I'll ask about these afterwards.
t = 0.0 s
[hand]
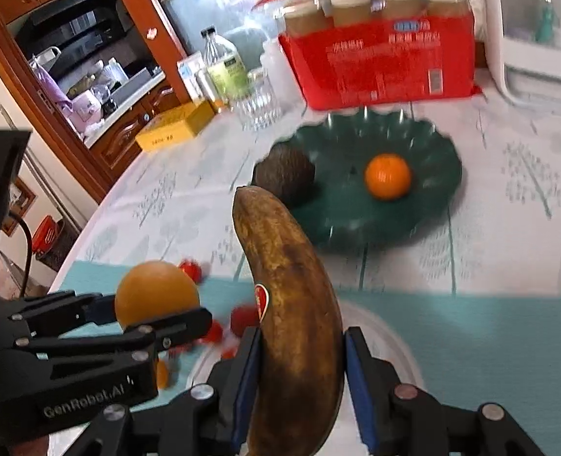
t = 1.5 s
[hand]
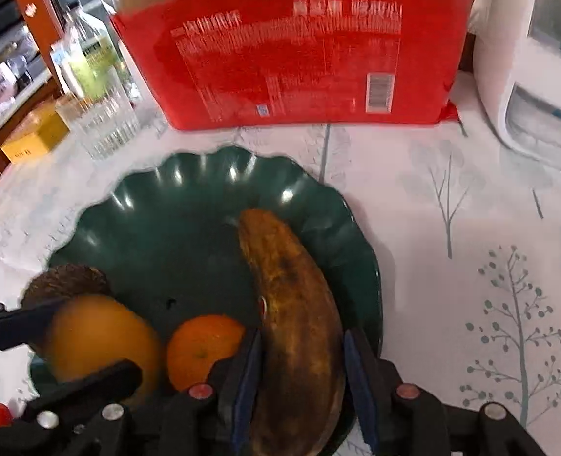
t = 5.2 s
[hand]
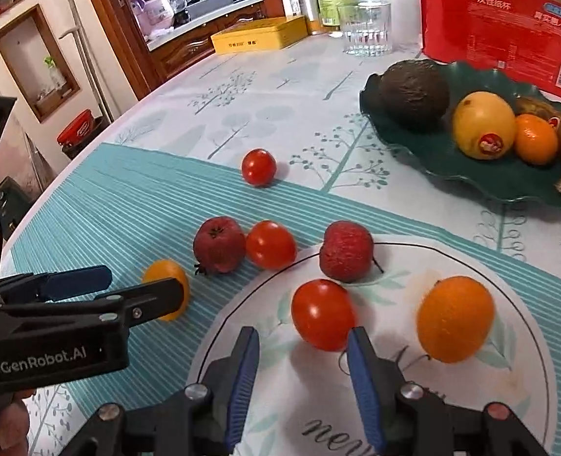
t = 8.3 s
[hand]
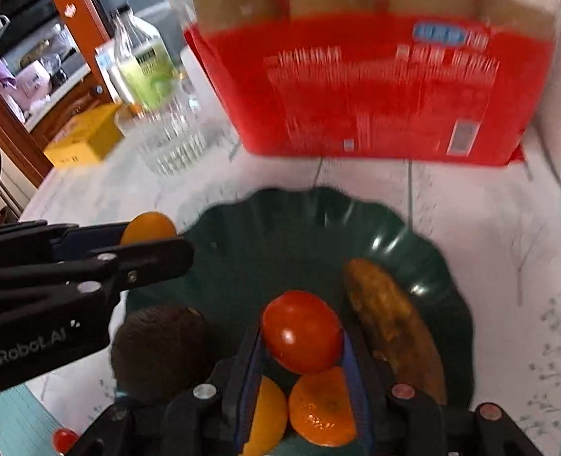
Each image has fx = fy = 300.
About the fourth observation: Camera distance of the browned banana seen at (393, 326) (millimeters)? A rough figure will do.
approximately 140 mm
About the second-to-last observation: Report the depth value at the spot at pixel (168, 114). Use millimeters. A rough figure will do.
approximately 394 mm
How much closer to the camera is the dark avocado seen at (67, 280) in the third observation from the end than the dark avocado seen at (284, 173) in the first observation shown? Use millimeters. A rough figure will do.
158 mm
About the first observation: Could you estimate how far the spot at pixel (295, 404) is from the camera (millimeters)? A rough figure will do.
approximately 95 mm
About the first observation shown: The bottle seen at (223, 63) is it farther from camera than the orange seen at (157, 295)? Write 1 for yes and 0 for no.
1
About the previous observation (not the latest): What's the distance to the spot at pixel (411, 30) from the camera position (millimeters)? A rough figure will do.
approximately 392 mm
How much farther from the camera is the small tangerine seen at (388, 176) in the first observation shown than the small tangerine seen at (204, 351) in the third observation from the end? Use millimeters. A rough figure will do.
151 mm
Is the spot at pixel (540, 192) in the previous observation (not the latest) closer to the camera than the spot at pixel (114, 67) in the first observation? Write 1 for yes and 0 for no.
1
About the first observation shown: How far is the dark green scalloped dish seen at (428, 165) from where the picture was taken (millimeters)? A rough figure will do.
approximately 295 mm
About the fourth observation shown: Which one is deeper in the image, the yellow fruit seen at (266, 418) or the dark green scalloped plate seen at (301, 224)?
the dark green scalloped plate
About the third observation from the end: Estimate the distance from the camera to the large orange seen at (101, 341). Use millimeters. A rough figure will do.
approximately 112 mm
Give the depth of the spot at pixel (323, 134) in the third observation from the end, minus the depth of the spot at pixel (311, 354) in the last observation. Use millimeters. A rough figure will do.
152 mm
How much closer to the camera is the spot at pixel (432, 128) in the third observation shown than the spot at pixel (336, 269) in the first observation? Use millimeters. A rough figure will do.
47 mm
